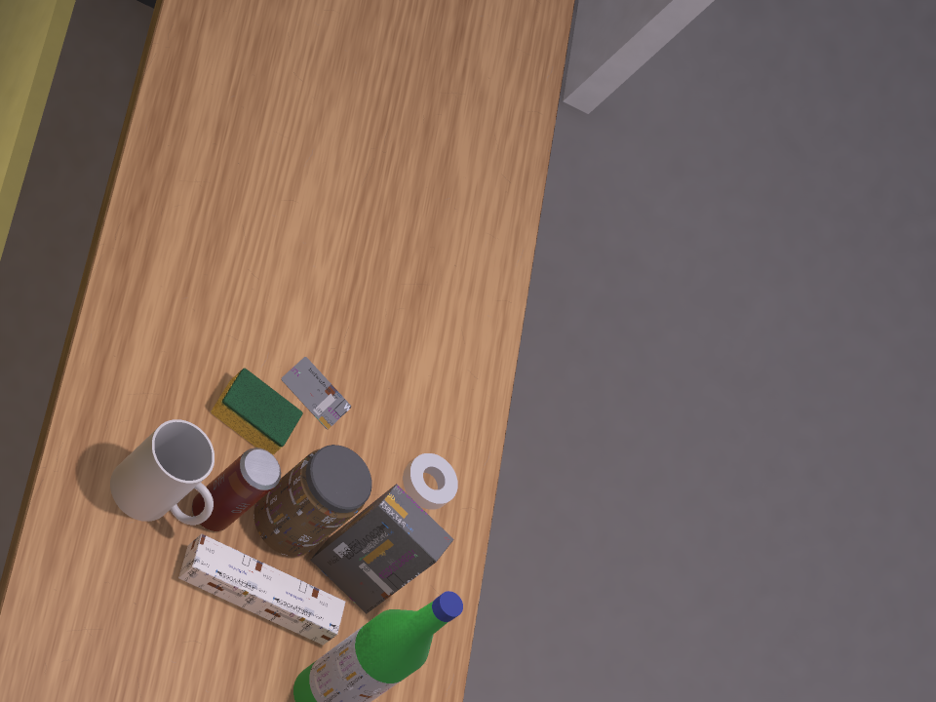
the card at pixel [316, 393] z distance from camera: 3.58 m
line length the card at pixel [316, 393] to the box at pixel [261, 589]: 0.31 m
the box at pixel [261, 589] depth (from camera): 3.37 m
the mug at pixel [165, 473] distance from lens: 3.28 m
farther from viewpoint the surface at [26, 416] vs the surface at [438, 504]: The surface at [26, 416]
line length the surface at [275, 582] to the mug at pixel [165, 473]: 0.21 m
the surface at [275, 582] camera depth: 3.38 m
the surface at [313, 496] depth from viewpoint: 3.35 m
